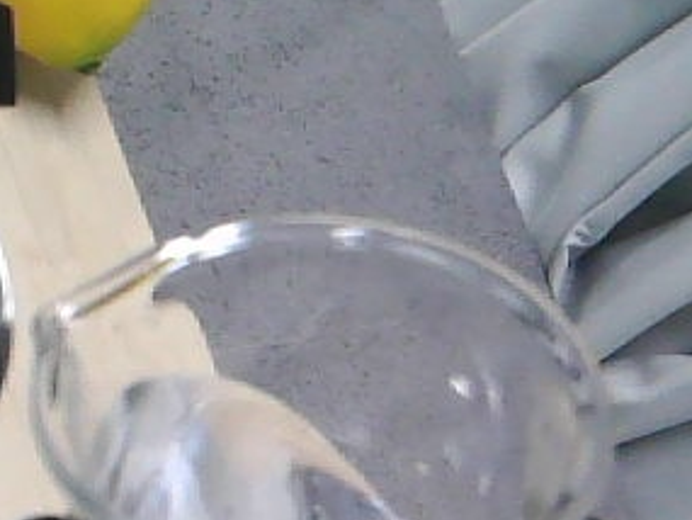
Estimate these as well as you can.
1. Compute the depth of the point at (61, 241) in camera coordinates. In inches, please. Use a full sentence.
The distance from the camera to the point at (61, 241) comes out to 13.1 inches.
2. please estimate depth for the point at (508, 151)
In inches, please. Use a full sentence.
The z-distance from the camera to the point at (508, 151) is 26.1 inches.
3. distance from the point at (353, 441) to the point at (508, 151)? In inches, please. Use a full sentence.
The 3D distance between the point at (353, 441) and the point at (508, 151) comes to 21.1 inches.
